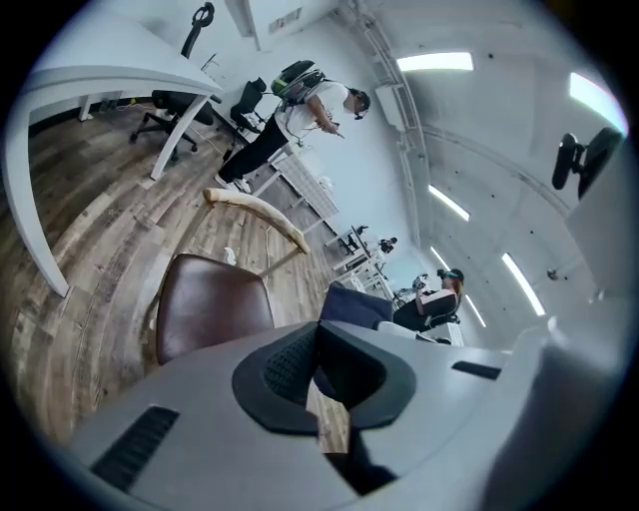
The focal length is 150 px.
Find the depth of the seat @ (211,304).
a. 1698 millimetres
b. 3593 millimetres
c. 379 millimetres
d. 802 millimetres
c. 379 millimetres
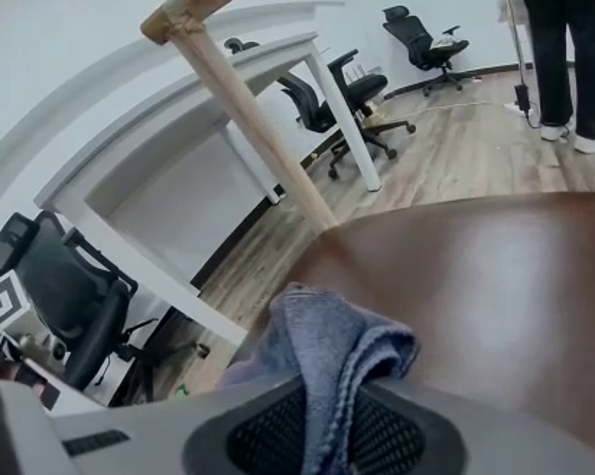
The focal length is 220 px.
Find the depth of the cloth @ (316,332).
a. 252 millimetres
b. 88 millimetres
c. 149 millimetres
b. 88 millimetres
